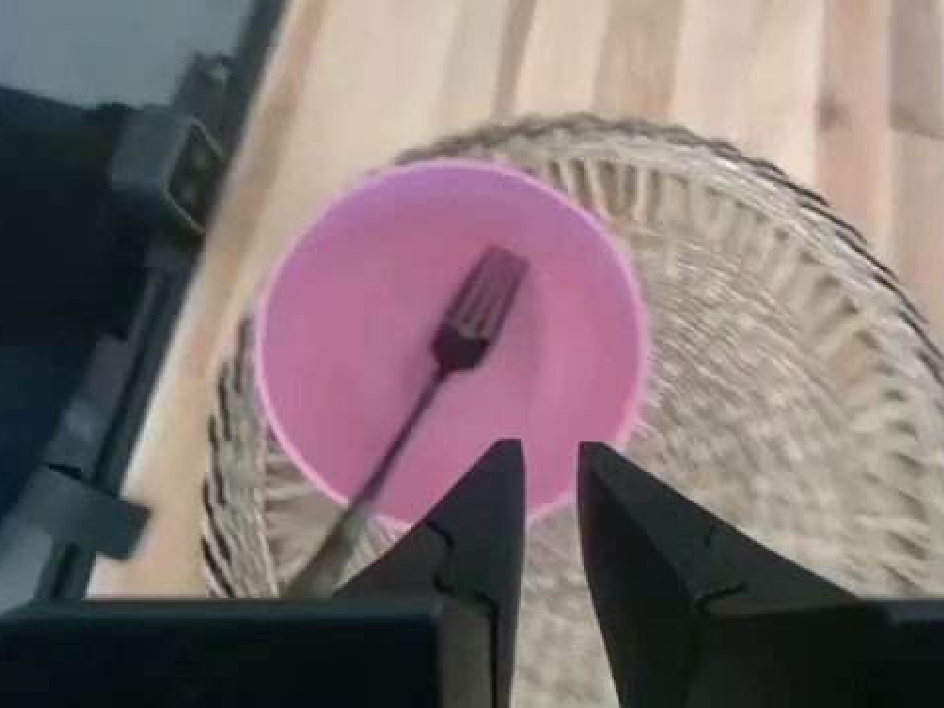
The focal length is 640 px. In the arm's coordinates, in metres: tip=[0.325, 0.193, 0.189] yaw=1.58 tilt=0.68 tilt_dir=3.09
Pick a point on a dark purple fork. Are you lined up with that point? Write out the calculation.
Dark purple fork: pixel (449, 354)
Spot straight below the gripper: (493, 529)
Error right in the picture: about -0.021 m
Error up in the picture: about 0.074 m
Picture right, in the arm's axes = (cos(yaw), sin(yaw)) = (cos(1.58), sin(1.58)) = (-0.009, 1.000)
Picture up, in the arm's axes = (-sin(yaw), cos(yaw)) = (-1.000, -0.009)
Move = error right * picture right + error up * picture up = -0.021 * (-0.009, 1.000) + 0.074 * (-1.000, -0.009) = (-0.074, -0.022) m
Goal = tip + move = (0.325, 0.193) + (-0.074, -0.022) = (0.251, 0.171) m
Length of the move = sqrt((-0.074)^2 + (-0.022)^2) = 0.077 m
Lined up (within 0.02 m)? 0.077 >= 0.02, so no
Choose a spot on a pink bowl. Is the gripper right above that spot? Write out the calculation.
Pink bowl: pixel (547, 256)
Spot straight below the gripper: (493, 529)
Error right in the picture: about 0.022 m
Error up in the picture: about 0.116 m
Picture right, in the arm's axes = (cos(yaw), sin(yaw)) = (cos(1.58), sin(1.58)) = (-0.009, 1.000)
Picture up, in the arm's axes = (-sin(yaw), cos(yaw)) = (-1.000, -0.009)
Move = error right * picture right + error up * picture up = 0.022 * (-0.009, 1.000) + 0.116 * (-1.000, -0.009) = (-0.116, 0.021) m
Goal = tip + move = (0.325, 0.193) + (-0.116, 0.021) = (0.209, 0.214) m
Length of the move = sqrt((-0.116)^2 + 0.021^2) = 0.118 m
Lined up (within 0.02 m)? 0.118 >= 0.02, so no
